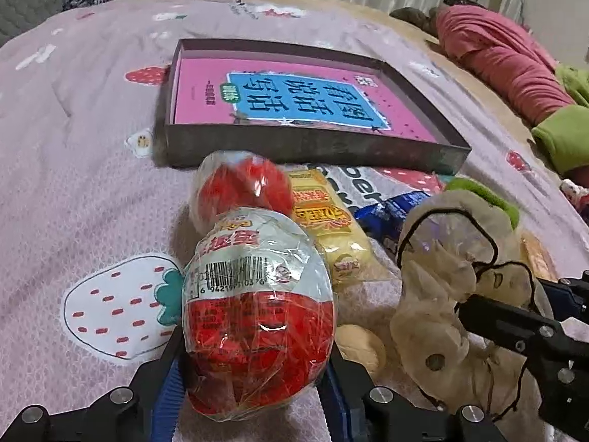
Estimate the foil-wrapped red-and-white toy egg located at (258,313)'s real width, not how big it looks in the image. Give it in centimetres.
4.8
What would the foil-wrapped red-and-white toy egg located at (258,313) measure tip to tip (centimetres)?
6.8
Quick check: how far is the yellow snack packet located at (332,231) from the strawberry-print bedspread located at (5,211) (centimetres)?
21.7
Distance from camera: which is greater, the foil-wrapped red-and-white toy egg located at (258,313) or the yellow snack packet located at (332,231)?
yellow snack packet
